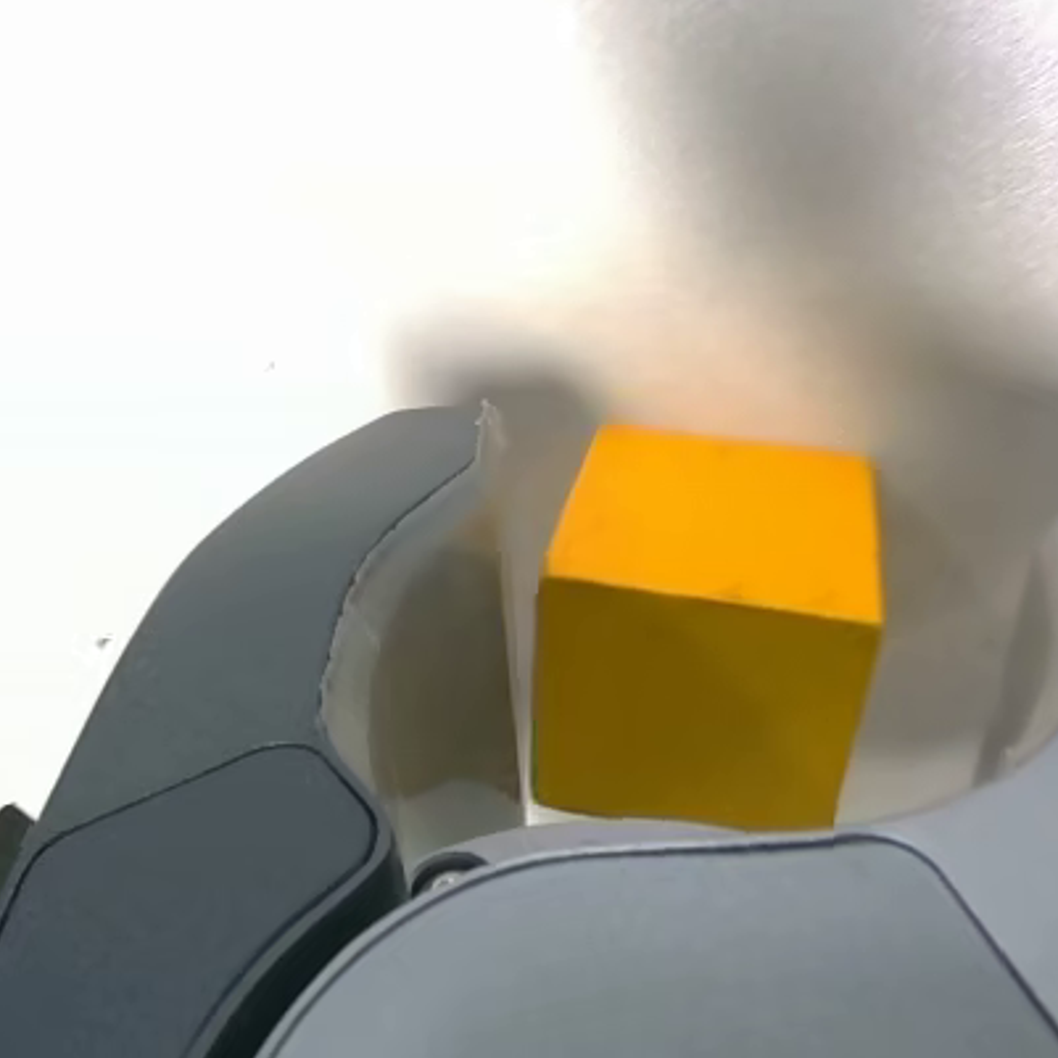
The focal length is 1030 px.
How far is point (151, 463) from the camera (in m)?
0.18
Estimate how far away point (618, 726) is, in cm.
12.8
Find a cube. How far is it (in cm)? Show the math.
Pixel: (713, 621)
Endpoints: (536, 613), (878, 647)
Size in the image = sqrt((878 - 536)^2 + (647 - 613)^2) = 344 px
Physical size ≈ 3.9 cm
Distance = focal length * physical size / size in the image = 1030 * 3.9 / 344 = 11.7 cm
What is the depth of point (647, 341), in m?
0.15
